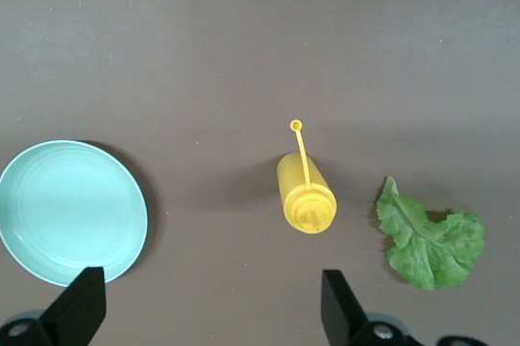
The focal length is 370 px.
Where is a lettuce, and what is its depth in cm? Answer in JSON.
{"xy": [429, 242], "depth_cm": 46.9}
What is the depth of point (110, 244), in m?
0.49
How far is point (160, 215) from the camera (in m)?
0.49
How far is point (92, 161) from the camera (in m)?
0.47
